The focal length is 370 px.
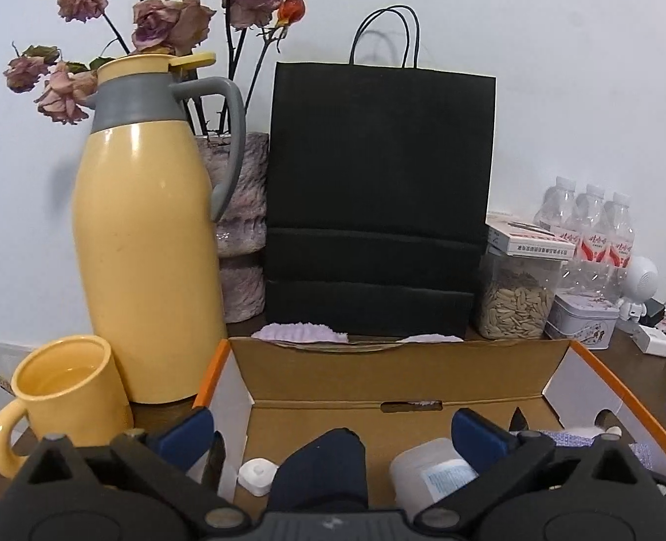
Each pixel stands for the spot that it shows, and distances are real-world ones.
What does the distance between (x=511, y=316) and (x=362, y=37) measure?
432mm

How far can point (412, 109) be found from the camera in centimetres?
37.5

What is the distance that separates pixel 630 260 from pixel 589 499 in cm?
63.3

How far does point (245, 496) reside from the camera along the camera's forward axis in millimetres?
211

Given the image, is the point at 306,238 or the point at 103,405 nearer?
the point at 103,405

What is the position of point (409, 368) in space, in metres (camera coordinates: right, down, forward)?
(0.066, 0.083, 0.301)

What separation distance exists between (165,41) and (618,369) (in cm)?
65.5

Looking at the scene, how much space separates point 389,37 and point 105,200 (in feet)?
1.389

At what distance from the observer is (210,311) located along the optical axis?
325 mm

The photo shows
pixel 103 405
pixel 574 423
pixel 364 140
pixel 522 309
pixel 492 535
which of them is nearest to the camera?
pixel 492 535

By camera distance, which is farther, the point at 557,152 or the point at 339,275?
the point at 557,152

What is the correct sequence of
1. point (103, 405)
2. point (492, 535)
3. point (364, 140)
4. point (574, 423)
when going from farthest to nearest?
point (364, 140)
point (574, 423)
point (103, 405)
point (492, 535)

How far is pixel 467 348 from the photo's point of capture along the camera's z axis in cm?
29.5

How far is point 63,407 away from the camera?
19.4 cm

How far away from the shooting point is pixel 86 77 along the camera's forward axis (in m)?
0.275

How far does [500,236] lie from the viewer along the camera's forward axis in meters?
0.380

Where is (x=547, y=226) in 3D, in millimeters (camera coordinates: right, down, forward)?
(317, -75, 477)

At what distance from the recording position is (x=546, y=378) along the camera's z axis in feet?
1.025

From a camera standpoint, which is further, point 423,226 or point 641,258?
point 641,258

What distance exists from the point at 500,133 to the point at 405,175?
0.206 m

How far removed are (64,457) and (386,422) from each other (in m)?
0.272

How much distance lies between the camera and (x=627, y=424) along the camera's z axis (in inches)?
7.97

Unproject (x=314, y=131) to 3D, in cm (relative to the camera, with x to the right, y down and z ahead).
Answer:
(-2.0, -15.7, 39.2)
